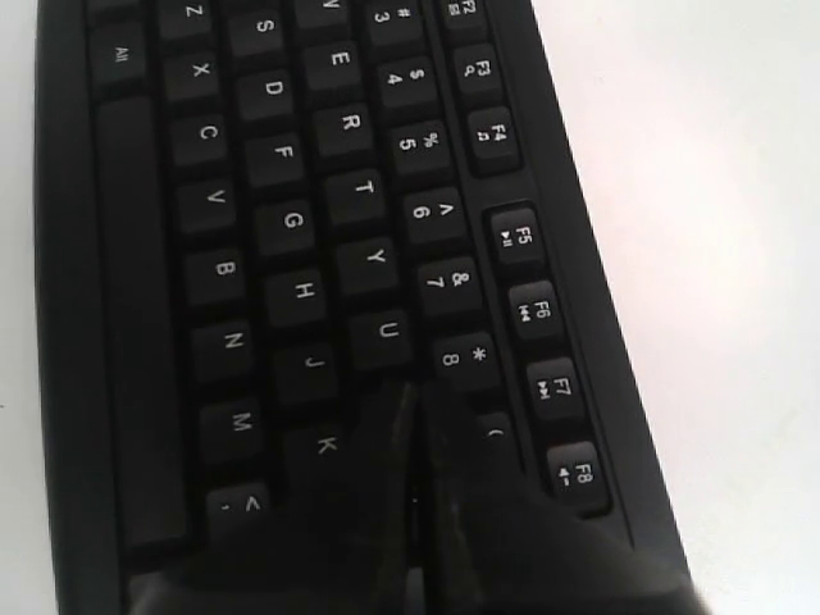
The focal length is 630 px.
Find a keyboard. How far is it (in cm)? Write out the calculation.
Location: (256, 229)
Opposite edges: (40, 309), (600, 264)
Size in the image = sqrt((600 - 40)^2 + (309 - 264)^2) = 562 px
Actual size: about 14.2 cm
Depth = focal length * actual size / size in the image = 630 * 14.2 / 562 = 15.9 cm
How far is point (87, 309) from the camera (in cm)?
16.1
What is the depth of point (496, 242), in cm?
15.5
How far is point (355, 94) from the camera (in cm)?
17.0
